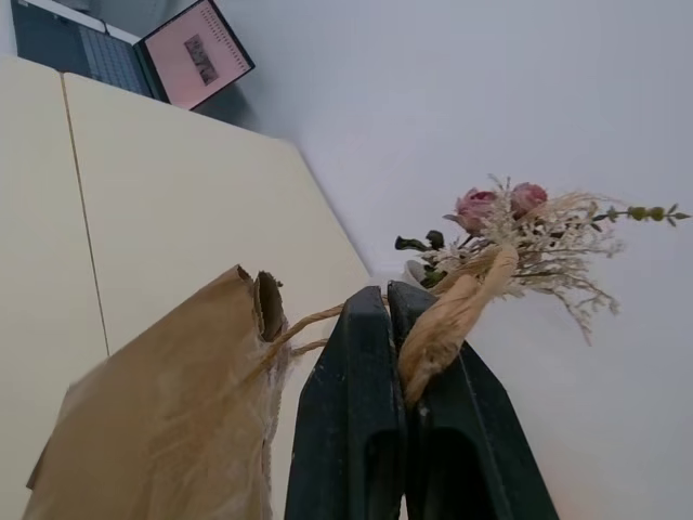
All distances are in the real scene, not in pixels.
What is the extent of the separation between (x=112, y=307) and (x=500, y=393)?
381mm

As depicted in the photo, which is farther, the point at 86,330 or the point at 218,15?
the point at 218,15

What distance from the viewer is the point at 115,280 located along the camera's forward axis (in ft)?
1.281

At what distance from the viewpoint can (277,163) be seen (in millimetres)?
786

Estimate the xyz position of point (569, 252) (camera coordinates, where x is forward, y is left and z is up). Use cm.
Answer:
(36.5, -19.7, 0.6)

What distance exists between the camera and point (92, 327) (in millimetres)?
347

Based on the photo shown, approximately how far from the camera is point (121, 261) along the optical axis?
1.343 feet

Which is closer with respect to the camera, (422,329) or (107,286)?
(422,329)

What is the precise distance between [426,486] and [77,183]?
491mm

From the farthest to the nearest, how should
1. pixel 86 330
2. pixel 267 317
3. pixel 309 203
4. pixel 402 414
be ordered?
1. pixel 309 203
2. pixel 86 330
3. pixel 267 317
4. pixel 402 414

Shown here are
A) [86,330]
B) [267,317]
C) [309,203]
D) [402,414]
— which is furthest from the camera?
[309,203]

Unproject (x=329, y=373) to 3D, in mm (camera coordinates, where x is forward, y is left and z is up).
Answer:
(67, 2, -18)

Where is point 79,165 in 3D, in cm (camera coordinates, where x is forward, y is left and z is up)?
(46.3, 28.7, 10.4)

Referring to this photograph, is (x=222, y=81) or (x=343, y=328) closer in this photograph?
(x=343, y=328)

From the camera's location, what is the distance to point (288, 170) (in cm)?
79.1

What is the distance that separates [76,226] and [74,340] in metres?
0.129

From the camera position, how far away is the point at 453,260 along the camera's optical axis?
40.9 centimetres

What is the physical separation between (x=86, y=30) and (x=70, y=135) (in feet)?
2.433

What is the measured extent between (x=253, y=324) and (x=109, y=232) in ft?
1.232

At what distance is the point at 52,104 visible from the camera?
0.504 m

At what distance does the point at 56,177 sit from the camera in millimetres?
433

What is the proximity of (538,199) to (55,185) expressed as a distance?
0.460m

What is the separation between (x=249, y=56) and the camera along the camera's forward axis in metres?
0.994
